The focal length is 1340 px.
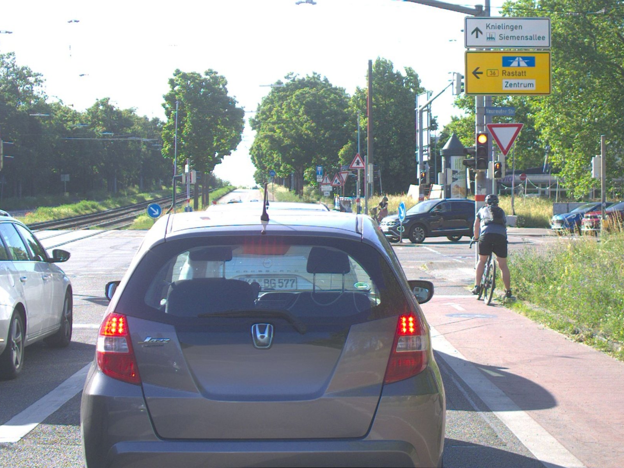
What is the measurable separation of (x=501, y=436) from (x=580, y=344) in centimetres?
628

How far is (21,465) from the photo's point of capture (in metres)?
7.95

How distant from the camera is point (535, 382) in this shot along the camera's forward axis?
1192 centimetres

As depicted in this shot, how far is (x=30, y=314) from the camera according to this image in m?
12.2

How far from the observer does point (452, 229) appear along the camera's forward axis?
155 feet

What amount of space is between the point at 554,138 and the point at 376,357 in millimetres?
75021

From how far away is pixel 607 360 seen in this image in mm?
13788

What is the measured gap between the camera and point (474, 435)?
9124 millimetres

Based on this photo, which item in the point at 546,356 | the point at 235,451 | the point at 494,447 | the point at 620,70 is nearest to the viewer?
the point at 235,451

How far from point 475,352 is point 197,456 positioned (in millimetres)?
8975

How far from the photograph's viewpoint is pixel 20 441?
8.62m

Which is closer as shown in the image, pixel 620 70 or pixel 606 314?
pixel 606 314

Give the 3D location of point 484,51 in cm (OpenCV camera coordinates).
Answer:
(386, -406, 2985)

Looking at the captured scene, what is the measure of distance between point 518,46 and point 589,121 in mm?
50411

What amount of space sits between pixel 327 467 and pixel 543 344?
9805mm

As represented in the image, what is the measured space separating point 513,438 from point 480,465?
3.25 ft

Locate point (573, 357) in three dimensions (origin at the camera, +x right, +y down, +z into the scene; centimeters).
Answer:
(274, 128, 1396)

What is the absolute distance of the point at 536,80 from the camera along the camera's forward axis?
30.0 metres

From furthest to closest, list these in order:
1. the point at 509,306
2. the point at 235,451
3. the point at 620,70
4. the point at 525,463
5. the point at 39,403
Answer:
the point at 620,70 > the point at 509,306 > the point at 39,403 > the point at 525,463 > the point at 235,451

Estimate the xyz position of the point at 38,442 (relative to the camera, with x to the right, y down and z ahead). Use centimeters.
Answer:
(-176, 133, 863)

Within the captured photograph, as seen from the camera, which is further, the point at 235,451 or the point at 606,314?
the point at 606,314

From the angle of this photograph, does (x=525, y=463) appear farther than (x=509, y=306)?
No

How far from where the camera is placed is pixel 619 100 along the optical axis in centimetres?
7485
